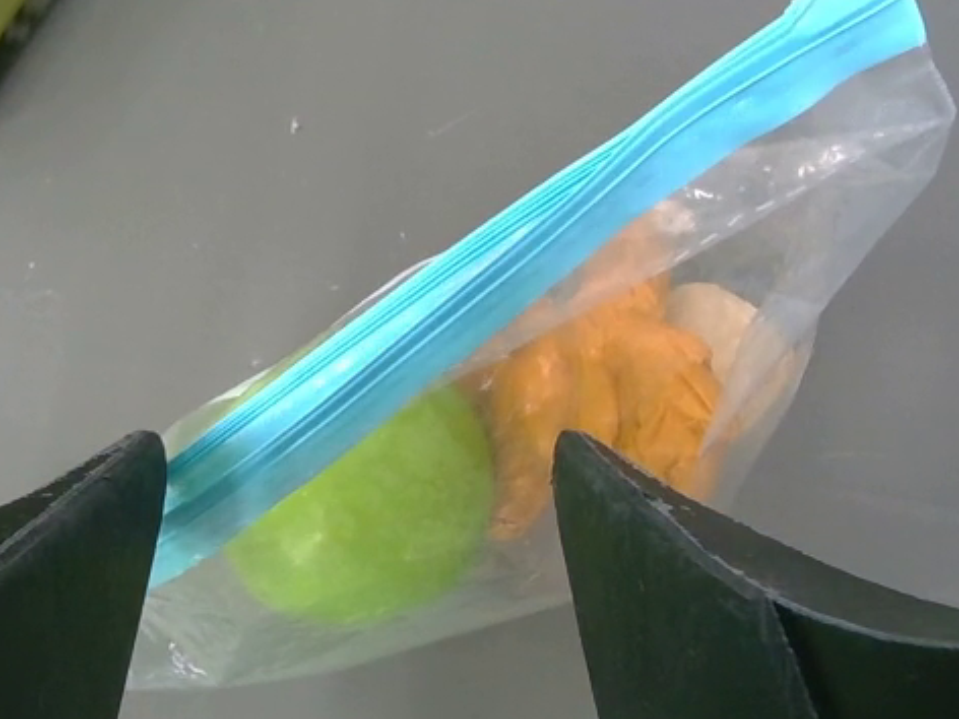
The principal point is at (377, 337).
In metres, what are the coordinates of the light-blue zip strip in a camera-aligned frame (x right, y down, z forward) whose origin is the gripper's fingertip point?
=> 0.004, -0.016, -0.008
